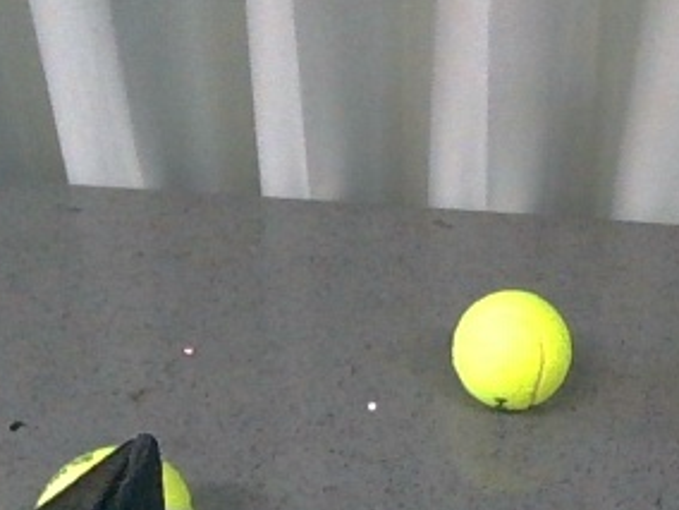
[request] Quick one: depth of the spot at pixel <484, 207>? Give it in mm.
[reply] The spot at pixel <484, 207> sits about 755 mm away.
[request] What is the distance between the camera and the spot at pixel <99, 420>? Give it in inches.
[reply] Approximately 21.6 in.
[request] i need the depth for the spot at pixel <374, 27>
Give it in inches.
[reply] It's 28.3 in away.
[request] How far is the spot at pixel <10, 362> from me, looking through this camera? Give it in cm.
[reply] Close to 59.8 cm.
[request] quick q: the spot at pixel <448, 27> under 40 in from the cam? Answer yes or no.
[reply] yes
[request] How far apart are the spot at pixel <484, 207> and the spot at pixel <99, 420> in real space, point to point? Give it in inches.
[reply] Approximately 13.7 in.
